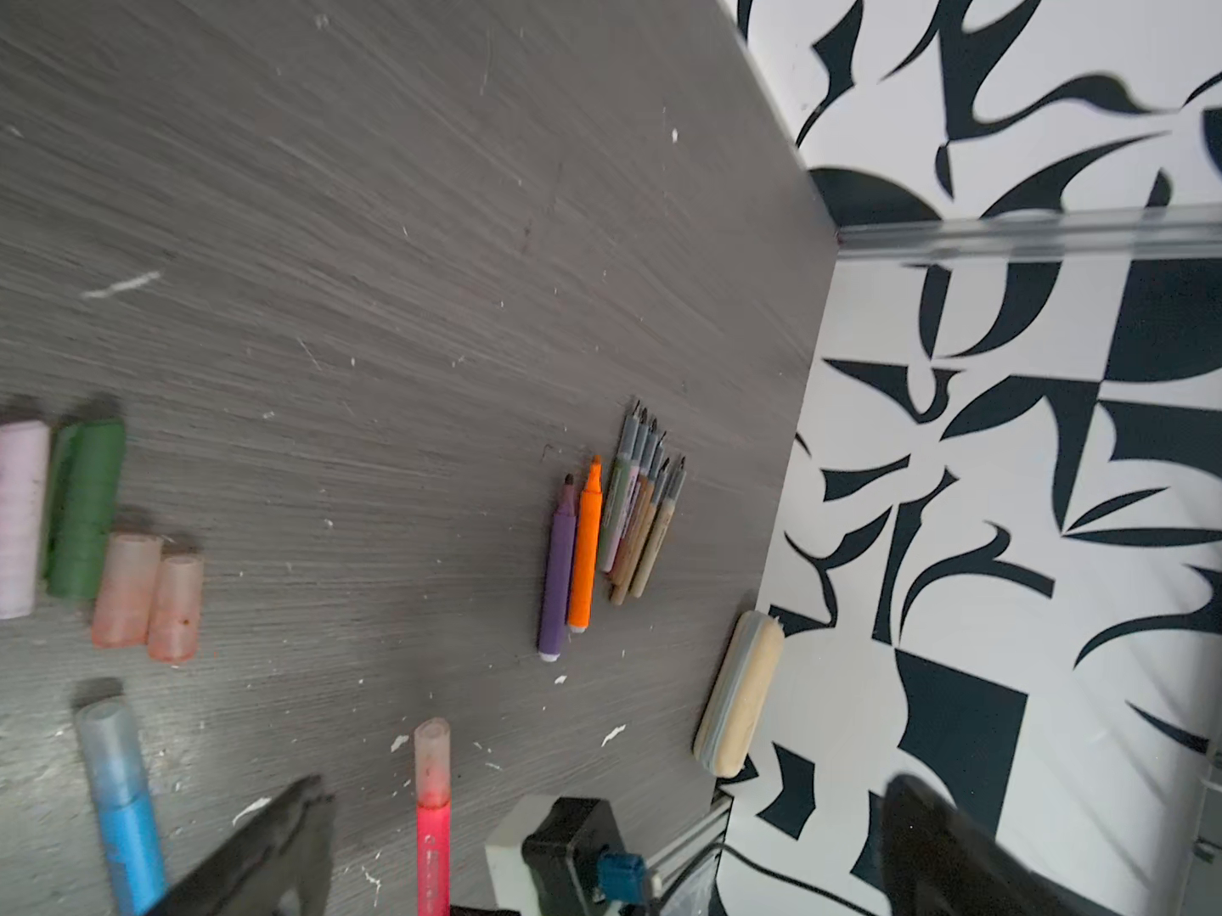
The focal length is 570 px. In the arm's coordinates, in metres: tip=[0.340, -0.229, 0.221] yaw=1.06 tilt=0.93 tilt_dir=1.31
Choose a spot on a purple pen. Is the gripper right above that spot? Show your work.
Purple pen: pixel (560, 546)
Spot straight below the gripper: (161, 537)
Offset right in the image: about 0.212 m
Offset up in the image: about -0.063 m
Image right, in the arm's axes = (cos(yaw), sin(yaw)) = (cos(1.06), sin(1.06)) = (0.489, 0.872)
Image up, in the arm's axes = (-sin(yaw), cos(yaw)) = (-0.872, 0.489)
Move = offset right * image right + offset up * image up = 0.212 * (0.489, 0.872) + (-0.063) * (-0.872, 0.489) = (0.159, 0.154) m
Goal = tip + move = (0.340, -0.229) + (0.159, 0.154) = (0.499, -0.075) m
Length of the move = sqrt(0.159^2 + 0.154^2) = 0.221 m
Lined up (within 0.02 m)? 0.221 >= 0.02, so no
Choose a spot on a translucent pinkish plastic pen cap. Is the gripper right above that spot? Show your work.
Translucent pinkish plastic pen cap: pixel (430, 737)
Spot straight below the gripper: (161, 537)
Offset right in the image: about 0.073 m
Offset up in the image: about -0.101 m
Image right, in the arm's axes = (cos(yaw), sin(yaw)) = (cos(1.06), sin(1.06)) = (0.489, 0.872)
Image up, in the arm's axes = (-sin(yaw), cos(yaw)) = (-0.872, 0.489)
Move = offset right * image right + offset up * image up = 0.073 * (0.489, 0.872) + (-0.101) * (-0.872, 0.489) = (0.124, 0.014) m
Goal = tip + move = (0.340, -0.229) + (0.124, 0.014) = (0.464, -0.215) m
Length of the move = sqrt(0.124^2 + 0.014^2) = 0.125 m
Lined up (within 0.02 m)? 0.125 >= 0.02, so no
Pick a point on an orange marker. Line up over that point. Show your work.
Orange marker: pixel (594, 493)
Spot straight below the gripper: (161, 537)
Offset right in the image: about 0.248 m
Offset up in the image: about -0.036 m (as if seen from straight overhead; perspective puts the point's pixel above the landing spot)
Image right, in the arm's axes = (cos(yaw), sin(yaw)) = (cos(1.06), sin(1.06)) = (0.489, 0.872)
Image up, in the arm's axes = (-sin(yaw), cos(yaw)) = (-0.872, 0.489)
Move = offset right * image right + offset up * image up = 0.248 * (0.489, 0.872) + (-0.036) * (-0.872, 0.489) = (0.153, 0.199) m
Goal = tip + move = (0.340, -0.229) + (0.153, 0.199) = (0.493, -0.030) m
Length of the move = sqrt(0.153^2 + 0.199^2) = 0.251 m
Lined up before the move (within 0.02 m)? 0.251 >= 0.02, so no
